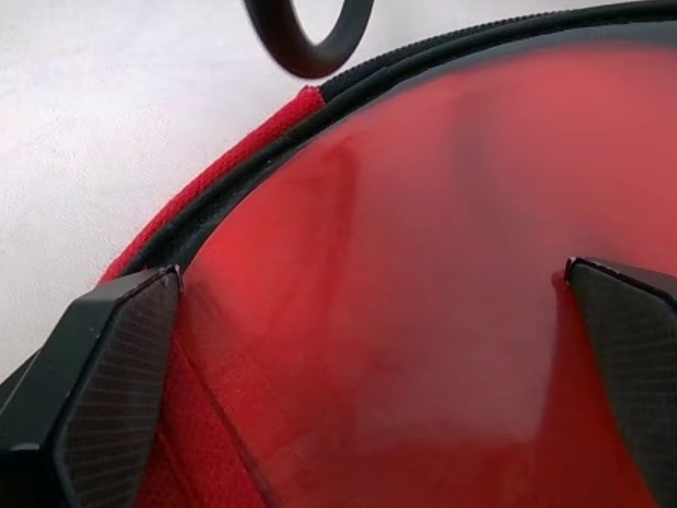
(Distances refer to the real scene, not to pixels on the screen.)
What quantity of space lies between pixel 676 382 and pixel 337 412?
46 mm

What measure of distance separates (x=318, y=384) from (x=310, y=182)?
0.122ft

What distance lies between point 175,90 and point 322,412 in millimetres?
87

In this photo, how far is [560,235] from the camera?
0.107 m

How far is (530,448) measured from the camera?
0.302ft

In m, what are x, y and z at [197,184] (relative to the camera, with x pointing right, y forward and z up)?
(-0.027, 0.111, 0.013)

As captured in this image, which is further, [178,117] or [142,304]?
[178,117]

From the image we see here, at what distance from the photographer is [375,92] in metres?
0.120

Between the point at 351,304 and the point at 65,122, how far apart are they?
3.30 inches

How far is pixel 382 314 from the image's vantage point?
0.329 feet

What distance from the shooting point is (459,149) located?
0.373 feet

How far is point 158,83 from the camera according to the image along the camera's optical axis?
0.141 m

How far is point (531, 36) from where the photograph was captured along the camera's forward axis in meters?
0.131

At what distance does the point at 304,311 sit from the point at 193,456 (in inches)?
1.12

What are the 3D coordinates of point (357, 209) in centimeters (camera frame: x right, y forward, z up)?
(0.3, 10.8, 0.8)

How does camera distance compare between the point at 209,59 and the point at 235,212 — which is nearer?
the point at 235,212

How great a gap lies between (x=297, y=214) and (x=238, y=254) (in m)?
0.013

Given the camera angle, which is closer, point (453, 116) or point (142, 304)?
point (142, 304)

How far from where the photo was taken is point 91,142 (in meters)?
0.132

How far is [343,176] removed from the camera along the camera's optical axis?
111 mm

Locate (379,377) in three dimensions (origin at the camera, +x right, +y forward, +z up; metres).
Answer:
(0.006, 0.096, -0.020)
